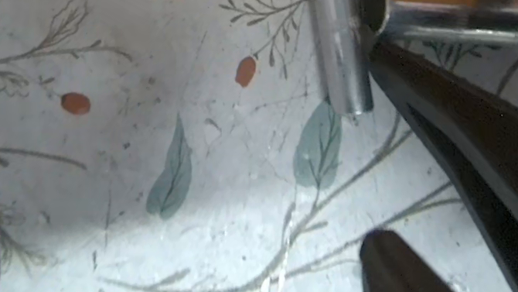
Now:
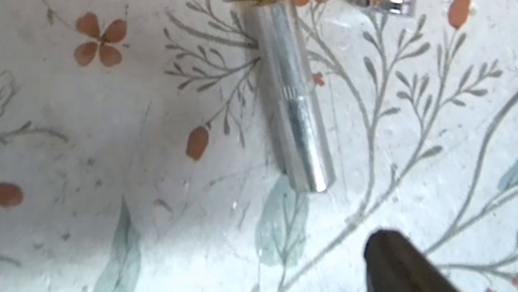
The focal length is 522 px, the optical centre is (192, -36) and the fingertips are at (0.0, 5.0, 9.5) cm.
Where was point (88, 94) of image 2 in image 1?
[152, 19]
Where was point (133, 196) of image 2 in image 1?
[187, 114]
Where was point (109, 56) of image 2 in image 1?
out of view
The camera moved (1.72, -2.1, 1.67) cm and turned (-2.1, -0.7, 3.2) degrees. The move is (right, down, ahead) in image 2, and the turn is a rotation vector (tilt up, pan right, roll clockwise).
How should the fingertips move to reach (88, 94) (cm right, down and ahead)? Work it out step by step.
Same point in image 1: (152, 19)
Lens distortion: small
Without the rotation = (152, 19) rotated by (2.1, 0.7, -3.2) degrees = (161, 2)
Shift in y = 2 − 94 = -92 px
Pixels from centre = 2 − (-36) = 38 px
Depth = (focal length × move down − pixels from centre × move ahead) / shift = (522 × (-2.1) − 38 × 1.67) / (-92) = (-1096.2 − 63.46) / (-92) = -1159.66 / (-92) = 12.6 cm
Right of the camera ≈ -2.5 cm
Down from the camera ≈ 2.9 cm
From the fingertips = (right, down, depth) − fingertips = (-2.5, 2.9, 12.6) − (0.0, 5.0, 9.5) = (-2.5, -2.1, 3.1) cm
Between the fingers? no
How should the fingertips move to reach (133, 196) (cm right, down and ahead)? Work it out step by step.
Same point in image 1: (187, 114)
Lens distortion: small
Without the rotation = (187, 114) rotated by (2.1, 0.7, -3.2) degrees = (201, 93)
Shift in y = 93 − 196 = -103 px
Pixels from centre = 93 − (-36) = 129 px
Depth = (focal length × move down − pixels from centre × move ahead) / shift = (522 × (-2.1) − 129 × 1.67) / (-103) = (-1096.2 − 215.43) / (-103) = -1311.63 / (-103) = 12.7 cm
Right of the camera ≈ -1.4 cm
Down from the camera ≈ 5.3 cm
From the fingertips = (right, down, depth) − fingertips = (-1.4, 5.3, 12.7) − (0.0, 5.0, 9.5) = (-1.4, 0.3, 3.2) cm
Between the fingers? no
